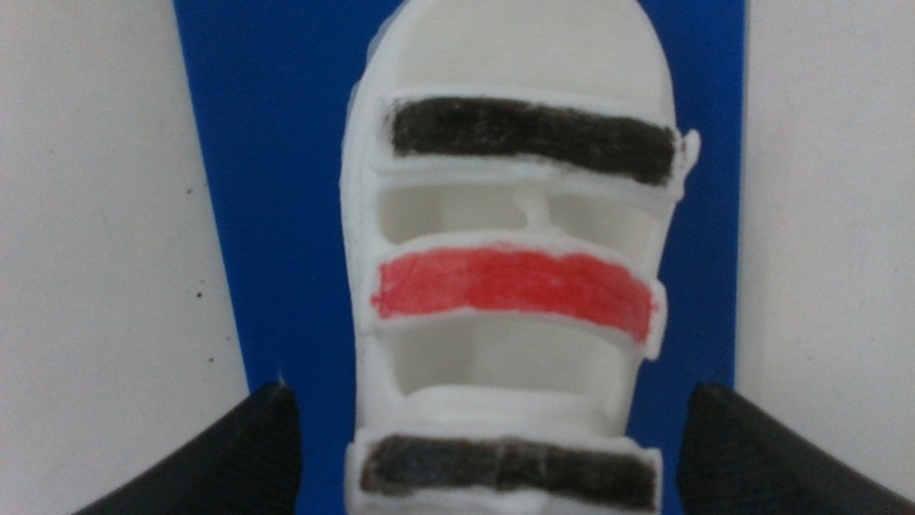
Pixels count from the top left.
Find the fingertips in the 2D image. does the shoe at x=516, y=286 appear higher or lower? higher
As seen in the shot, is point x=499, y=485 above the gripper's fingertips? no
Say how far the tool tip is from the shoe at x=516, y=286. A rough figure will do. 4 centimetres
